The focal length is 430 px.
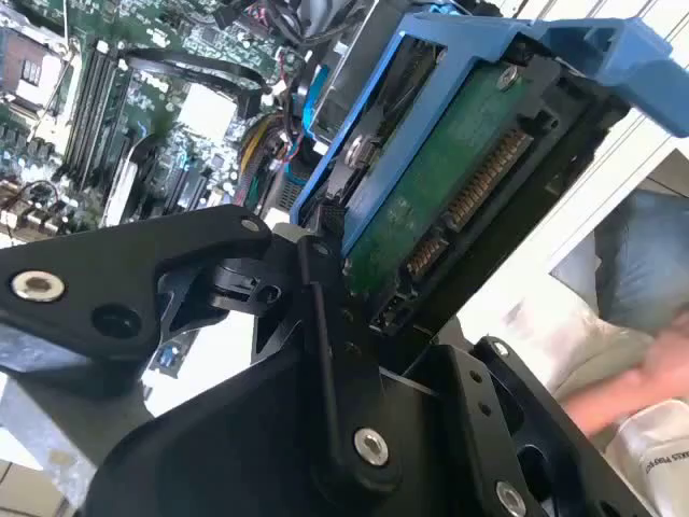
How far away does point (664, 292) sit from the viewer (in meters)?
0.79

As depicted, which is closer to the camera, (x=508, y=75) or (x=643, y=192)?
(x=508, y=75)

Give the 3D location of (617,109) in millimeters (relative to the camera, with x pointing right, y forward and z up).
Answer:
(51, 79, 28)

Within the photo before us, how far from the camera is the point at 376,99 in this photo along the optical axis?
16.8 cm

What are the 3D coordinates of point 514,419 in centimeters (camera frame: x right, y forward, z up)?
(4.2, 10.4, -4.0)

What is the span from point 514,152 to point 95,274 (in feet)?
0.27

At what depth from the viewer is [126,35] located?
0.38 m

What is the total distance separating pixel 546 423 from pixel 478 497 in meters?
0.04

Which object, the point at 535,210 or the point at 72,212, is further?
the point at 72,212

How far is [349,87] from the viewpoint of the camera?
0.935 ft

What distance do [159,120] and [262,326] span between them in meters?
0.38

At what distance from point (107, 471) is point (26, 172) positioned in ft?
1.66

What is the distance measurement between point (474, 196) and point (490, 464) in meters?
0.05

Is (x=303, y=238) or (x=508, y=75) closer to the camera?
(x=508, y=75)

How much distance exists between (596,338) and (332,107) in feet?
1.96

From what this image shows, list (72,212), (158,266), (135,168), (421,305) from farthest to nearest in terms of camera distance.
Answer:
(72,212) → (135,168) → (421,305) → (158,266)

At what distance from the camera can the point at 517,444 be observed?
0.337 feet

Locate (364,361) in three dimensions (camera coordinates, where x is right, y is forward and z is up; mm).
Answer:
(4, 80, -19)

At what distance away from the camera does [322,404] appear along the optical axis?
0.224 ft

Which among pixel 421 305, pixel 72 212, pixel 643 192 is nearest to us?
pixel 421 305

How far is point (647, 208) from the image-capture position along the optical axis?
76.8 cm

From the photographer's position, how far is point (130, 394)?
0.07m

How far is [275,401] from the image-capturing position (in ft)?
0.24
